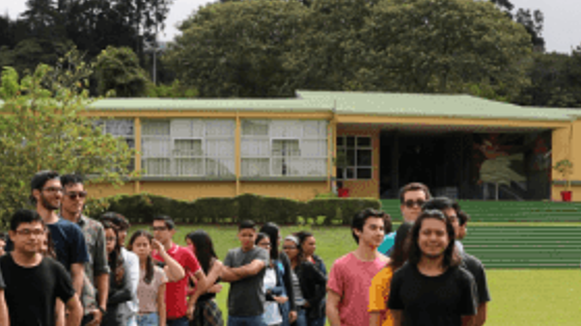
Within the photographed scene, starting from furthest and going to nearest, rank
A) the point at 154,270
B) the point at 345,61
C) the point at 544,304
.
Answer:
1. the point at 345,61
2. the point at 544,304
3. the point at 154,270

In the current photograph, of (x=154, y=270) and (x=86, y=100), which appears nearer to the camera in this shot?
(x=154, y=270)

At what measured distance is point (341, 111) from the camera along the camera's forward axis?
34059 millimetres

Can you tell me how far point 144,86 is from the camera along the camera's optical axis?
59.4m

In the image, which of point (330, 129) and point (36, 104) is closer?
point (36, 104)

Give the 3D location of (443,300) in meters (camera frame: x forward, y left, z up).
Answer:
(4.85, -0.84, -0.75)

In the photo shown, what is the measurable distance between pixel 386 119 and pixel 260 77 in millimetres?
27275

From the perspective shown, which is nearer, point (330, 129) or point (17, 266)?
point (17, 266)

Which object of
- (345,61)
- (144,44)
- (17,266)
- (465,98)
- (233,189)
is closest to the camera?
(17,266)

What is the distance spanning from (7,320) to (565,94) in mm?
58644

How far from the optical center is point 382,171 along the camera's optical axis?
132 feet

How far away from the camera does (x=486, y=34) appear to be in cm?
5118

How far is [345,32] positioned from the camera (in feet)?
176

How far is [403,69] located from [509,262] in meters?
25.7

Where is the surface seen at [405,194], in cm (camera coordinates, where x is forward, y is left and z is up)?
(607, -78, -21)

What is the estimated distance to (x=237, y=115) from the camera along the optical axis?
111 ft

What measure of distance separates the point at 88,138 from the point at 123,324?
61.0 ft

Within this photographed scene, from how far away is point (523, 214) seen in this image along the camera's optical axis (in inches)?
1328

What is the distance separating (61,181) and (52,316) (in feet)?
3.95

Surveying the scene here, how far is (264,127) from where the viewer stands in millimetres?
34309

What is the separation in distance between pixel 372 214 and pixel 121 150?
2117 cm

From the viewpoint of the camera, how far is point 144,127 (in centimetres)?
3397

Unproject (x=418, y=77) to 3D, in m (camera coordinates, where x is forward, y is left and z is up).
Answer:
(51.65, -7.32, 4.82)
